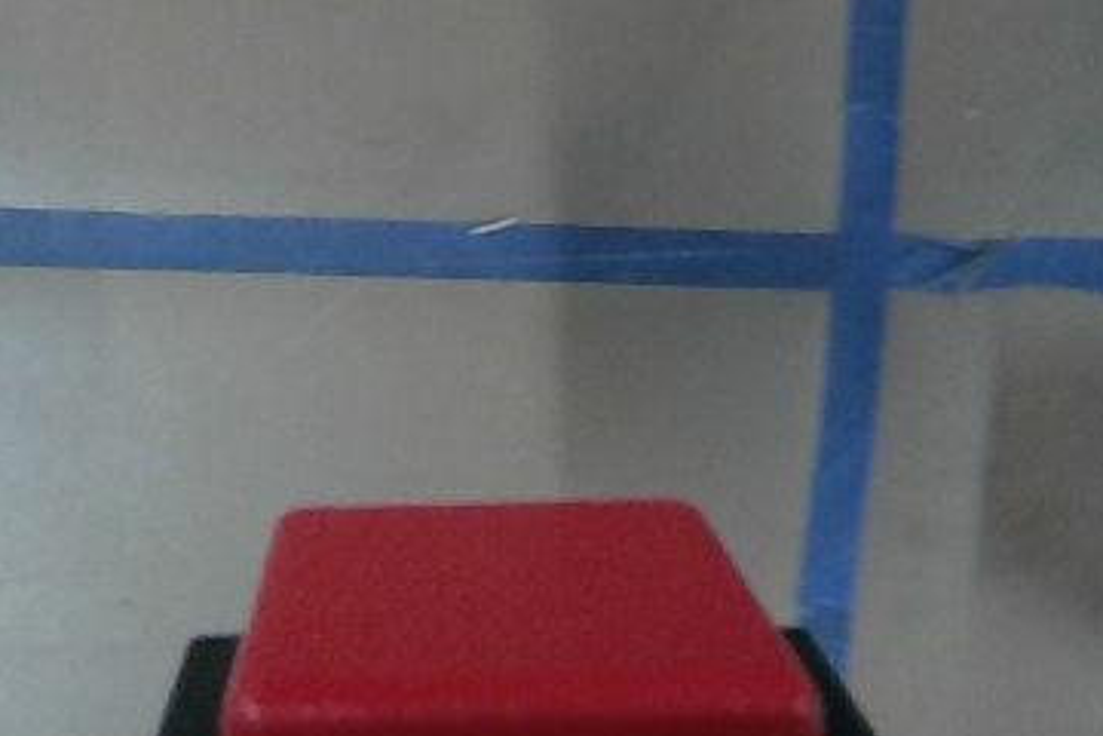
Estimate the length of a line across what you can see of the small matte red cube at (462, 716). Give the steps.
Real span ~ 5.2 cm
Endpoints: (225, 716), (819, 716)
Span in the image = 819 - 225 = 594 px
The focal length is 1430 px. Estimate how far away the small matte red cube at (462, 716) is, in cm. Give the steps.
Depth = focal length * real span / span in the image = 1430 * 5.2 / 594 = 12.5 cm
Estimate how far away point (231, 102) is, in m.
0.241
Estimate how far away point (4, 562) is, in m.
0.250
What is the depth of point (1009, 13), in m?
0.241
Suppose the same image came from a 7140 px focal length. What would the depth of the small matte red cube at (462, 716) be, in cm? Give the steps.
Depth = focal length * real span / span in the image = 7140 * 5.2 / 594 = 62.5 cm
